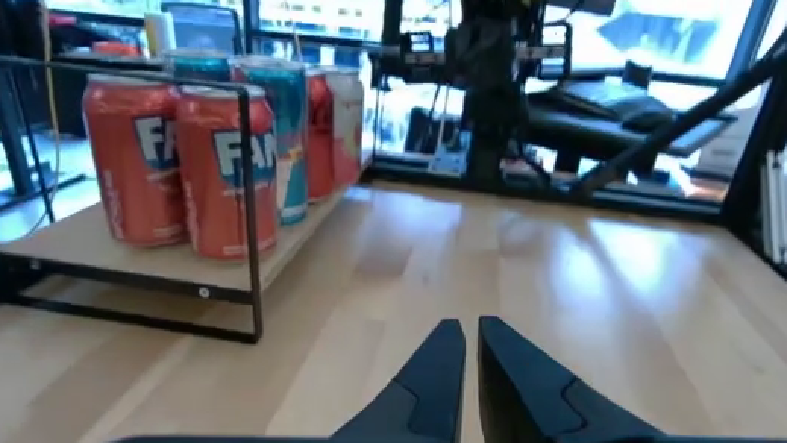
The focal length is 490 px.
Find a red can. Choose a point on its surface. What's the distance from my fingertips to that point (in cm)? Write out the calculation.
Where the fingertips would meet: pixel (460, 339), depth ≈ 11.0 cm
Red can: pixel (322, 184), depth ≈ 48.1 cm
Forward = object depth − fingertip depth = 48.1 − 11.0 = 37.1 cm
Right of the fingertips ≈ -10.1 cm
Down from the fingertips ≈ -8.6 cm
Distance = √(forward² + right² + down²) = √(37.1² + (-10.1)² + (-8.6)²) = 39.4 cm
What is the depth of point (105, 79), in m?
0.328
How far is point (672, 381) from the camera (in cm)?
36.5
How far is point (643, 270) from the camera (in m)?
0.533
